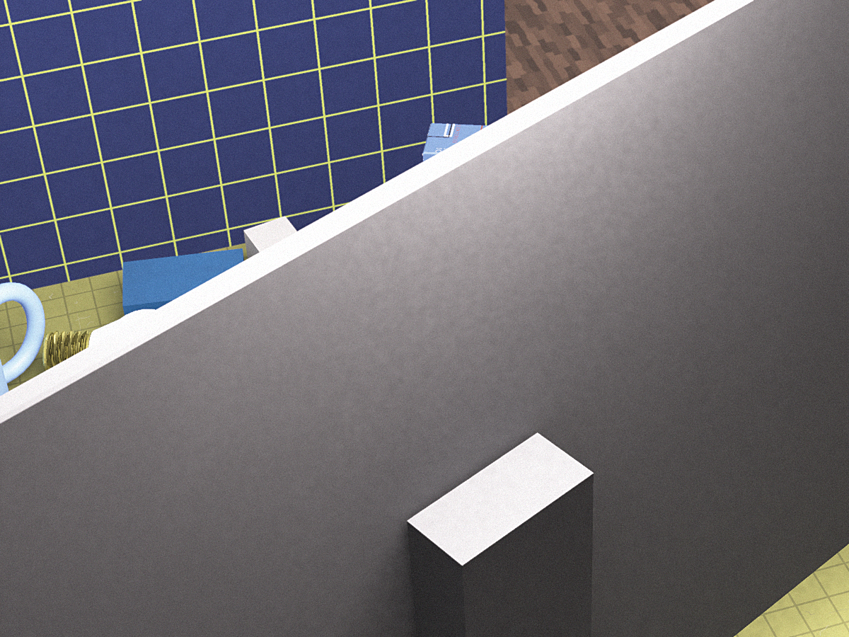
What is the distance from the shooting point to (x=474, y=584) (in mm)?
547

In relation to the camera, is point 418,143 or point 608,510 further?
point 418,143

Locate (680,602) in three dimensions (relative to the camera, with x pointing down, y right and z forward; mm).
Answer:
(111, 100, 711)

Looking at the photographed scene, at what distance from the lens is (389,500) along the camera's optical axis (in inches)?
21.41

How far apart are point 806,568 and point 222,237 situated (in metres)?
0.856

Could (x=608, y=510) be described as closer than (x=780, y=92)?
No

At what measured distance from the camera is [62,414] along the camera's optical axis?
1.427ft

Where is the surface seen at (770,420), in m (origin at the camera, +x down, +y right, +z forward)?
(0.039, 0.131, 0.689)

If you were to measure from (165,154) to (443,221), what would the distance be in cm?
100.9

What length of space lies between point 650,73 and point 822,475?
0.270m

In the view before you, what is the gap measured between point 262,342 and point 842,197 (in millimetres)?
261

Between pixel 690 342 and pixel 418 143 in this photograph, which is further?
pixel 418 143

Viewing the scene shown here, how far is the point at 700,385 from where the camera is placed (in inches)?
25.15

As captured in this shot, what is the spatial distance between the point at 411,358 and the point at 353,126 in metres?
1.012

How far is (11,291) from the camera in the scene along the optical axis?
977 mm

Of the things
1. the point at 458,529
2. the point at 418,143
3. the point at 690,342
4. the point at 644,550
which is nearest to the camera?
the point at 458,529

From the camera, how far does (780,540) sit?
74.6cm

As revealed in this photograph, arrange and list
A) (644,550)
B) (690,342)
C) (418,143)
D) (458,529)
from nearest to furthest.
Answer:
(458,529) < (690,342) < (644,550) < (418,143)

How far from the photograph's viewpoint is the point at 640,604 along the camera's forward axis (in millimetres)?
688

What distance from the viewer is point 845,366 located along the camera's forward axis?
0.711 metres

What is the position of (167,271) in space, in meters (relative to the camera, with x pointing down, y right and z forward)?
(-0.027, -0.148, 1.049)

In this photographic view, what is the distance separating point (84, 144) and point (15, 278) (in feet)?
0.458

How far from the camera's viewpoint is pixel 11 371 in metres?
1.003
